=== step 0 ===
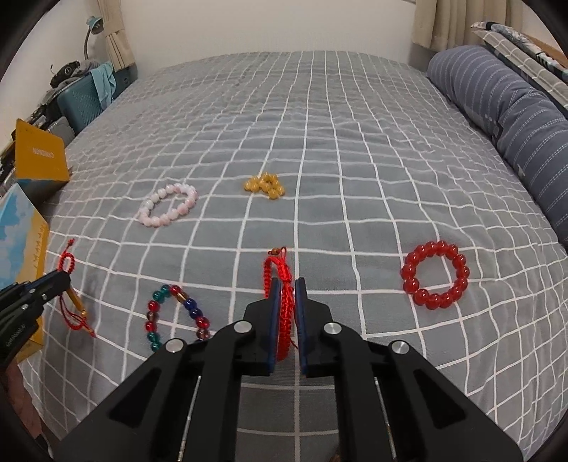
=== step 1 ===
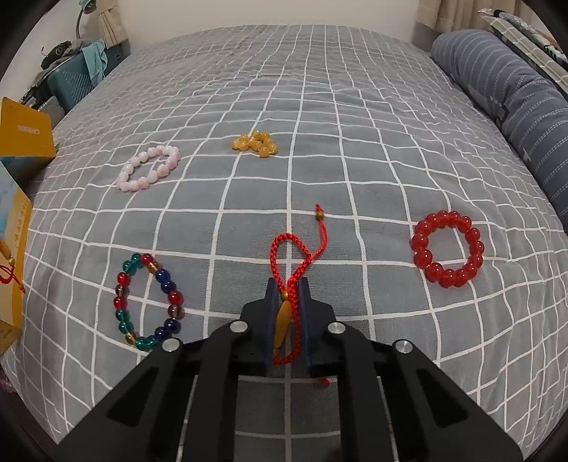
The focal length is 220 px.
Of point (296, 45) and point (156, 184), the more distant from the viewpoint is point (296, 45).
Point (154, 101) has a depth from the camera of 0.32 m.
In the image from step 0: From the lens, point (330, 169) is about 0.27 m away.
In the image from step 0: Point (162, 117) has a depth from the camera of 0.46 m.
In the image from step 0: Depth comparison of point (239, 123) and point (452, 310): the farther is point (239, 123).
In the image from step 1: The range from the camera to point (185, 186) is 0.17 m.
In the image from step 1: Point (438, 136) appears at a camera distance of 0.25 m.
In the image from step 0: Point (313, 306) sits 0.09 m from the camera.
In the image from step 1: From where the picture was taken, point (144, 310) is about 0.12 m away.
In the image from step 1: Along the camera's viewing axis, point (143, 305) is 0.12 m out.
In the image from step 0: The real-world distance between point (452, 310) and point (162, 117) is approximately 0.69 m.
